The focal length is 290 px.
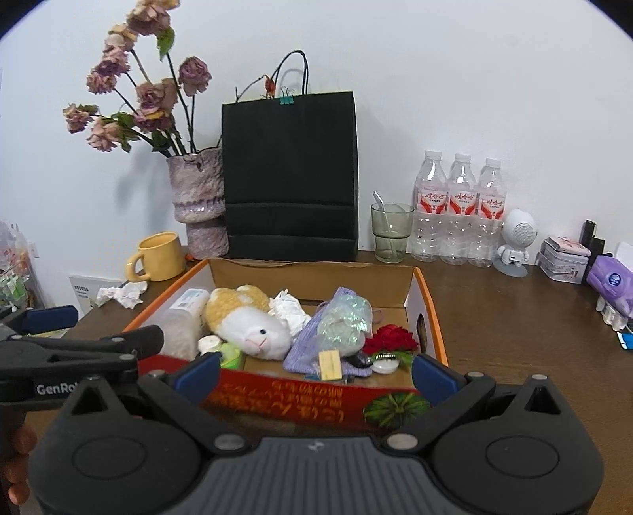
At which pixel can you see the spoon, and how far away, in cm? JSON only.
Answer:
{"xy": [378, 200], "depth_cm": 58.9}

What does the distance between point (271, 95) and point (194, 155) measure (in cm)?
18.9

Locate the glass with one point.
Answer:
[391, 234]

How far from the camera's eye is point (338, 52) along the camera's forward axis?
44.9cm

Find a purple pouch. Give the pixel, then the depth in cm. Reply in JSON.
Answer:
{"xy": [316, 336], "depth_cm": 32.5}

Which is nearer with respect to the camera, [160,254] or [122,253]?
[160,254]

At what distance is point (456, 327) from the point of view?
15.27 inches

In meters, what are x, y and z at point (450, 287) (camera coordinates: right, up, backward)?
(0.237, -0.003, -0.490)

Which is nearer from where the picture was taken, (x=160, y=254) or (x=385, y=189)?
(x=160, y=254)

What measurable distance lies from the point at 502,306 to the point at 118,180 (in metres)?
1.01

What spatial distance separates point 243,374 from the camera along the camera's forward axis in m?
0.23

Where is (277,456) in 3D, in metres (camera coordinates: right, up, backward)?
(-0.008, -0.034, -0.051)

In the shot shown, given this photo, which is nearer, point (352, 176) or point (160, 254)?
point (352, 176)

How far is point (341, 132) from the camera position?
0.44 m

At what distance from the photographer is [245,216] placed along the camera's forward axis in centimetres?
54.5

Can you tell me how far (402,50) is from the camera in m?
0.42

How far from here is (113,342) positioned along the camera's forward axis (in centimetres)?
12.2

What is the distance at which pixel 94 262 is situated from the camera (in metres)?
0.89

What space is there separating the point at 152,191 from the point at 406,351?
2.475 ft

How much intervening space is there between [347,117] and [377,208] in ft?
0.71
